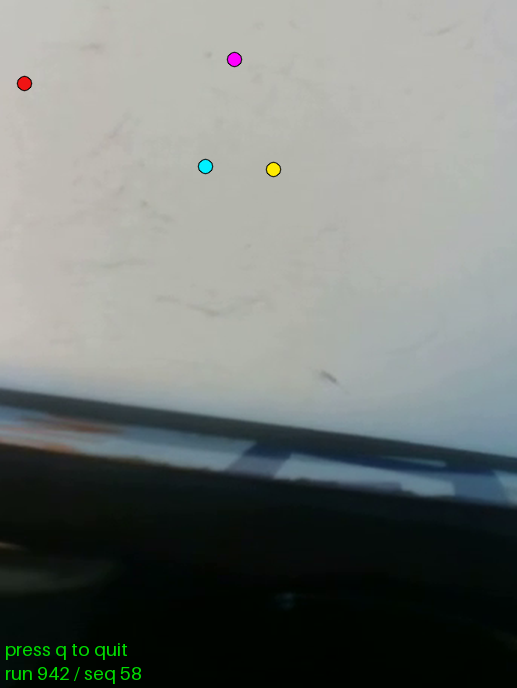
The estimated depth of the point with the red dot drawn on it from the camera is 17 centimeters.
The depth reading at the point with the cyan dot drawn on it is 17 centimeters.
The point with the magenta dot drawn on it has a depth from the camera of 17 centimeters.
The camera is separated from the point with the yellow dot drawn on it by 17 centimeters.
